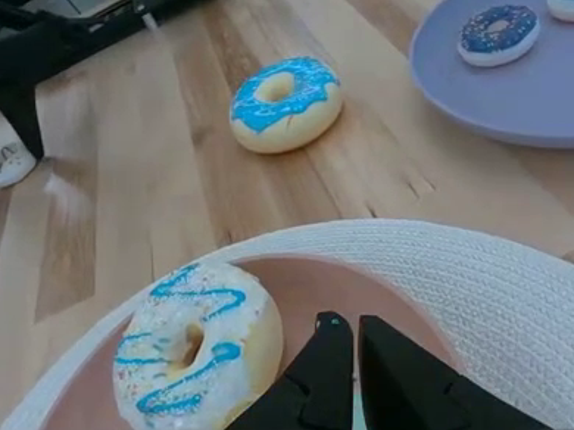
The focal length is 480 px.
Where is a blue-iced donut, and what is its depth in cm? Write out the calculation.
Pixel: (501, 31)
Opposite edges: (461, 54), (536, 16)
Apparent size = √((536 - 461)² + (54 - 16)²) = 84 px
Physical size ≈ 5.3 cm
Depth = focal length · physical size / apparent size = 480 · 5.3 / 84 = 30.3 cm
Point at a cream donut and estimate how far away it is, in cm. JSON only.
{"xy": [186, 337], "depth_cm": 22.0}
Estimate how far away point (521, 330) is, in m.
0.206
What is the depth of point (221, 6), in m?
0.552
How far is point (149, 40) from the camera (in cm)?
56.3
